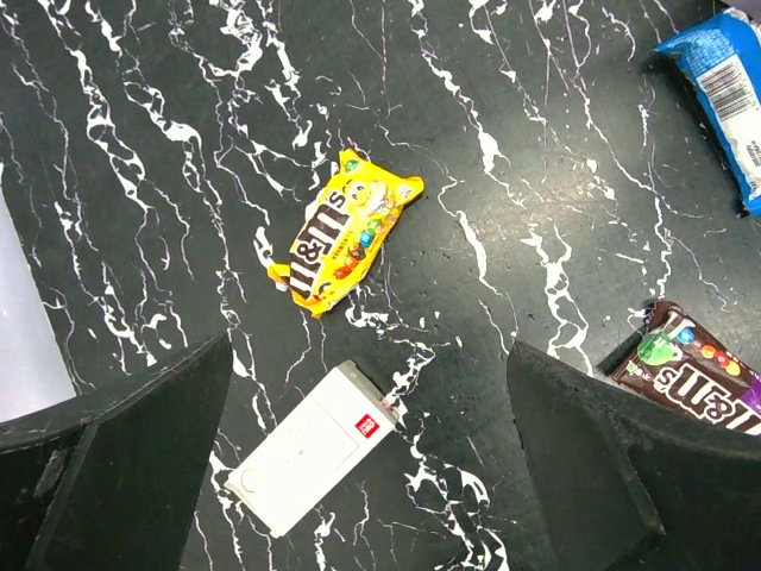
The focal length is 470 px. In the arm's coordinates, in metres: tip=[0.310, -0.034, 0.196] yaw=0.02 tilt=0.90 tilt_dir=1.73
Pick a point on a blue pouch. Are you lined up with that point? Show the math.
Blue pouch: at (717, 52)
Going straight down, the gripper lands at: (415, 320)
Error right in the picture ≈ 0.175 m
Error up in the picture ≈ 0.157 m
Picture right, in the arm's axes = (cos(yaw), sin(yaw)) = (cos(0.02), sin(0.02)) = (1.000, 0.020)
Picture up, in the arm's axes = (-sin(yaw), cos(yaw)) = (-0.020, 1.000)
Move = error right × picture right + error up × picture up = 0.175 × (1.000, 0.020) + 0.157 × (-0.020, 1.000) = (0.172, 0.161) m
Goal = tip + move = (0.310, -0.034) + (0.172, 0.161) = (0.482, 0.127) m
Distance to move = √(0.172² + 0.161²) = 0.236 m
Lined up (within 0.02 m)? 0.236 ≥ 0.02, so no
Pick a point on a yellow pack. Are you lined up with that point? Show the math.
Yellow pack: at (352, 214)
Going straight down, the gripper lands at: (415, 320)
Error right in the picture ≈ -0.040 m
Error up in the picture ≈ 0.071 m
Picture right, in the arm's axes = (cos(yaw), sin(yaw)) = (cos(0.02), sin(0.02)) = (1.000, 0.020)
Picture up, in the arm's axes = (-sin(yaw), cos(yaw)) = (-0.020, 1.000)
Move = error right × picture right + error up × picture up = -0.040 × (1.000, 0.020) + 0.071 × (-0.020, 1.000) = (-0.041, 0.070) m
Goal = tip + move = (0.310, -0.034) + (-0.041, 0.070) = (0.269, 0.036) m
Distance to move = √((-0.041)² + 0.070²) = 0.081 m
Lined up (within 0.02 m)? 0.081 ≥ 0.02, so no
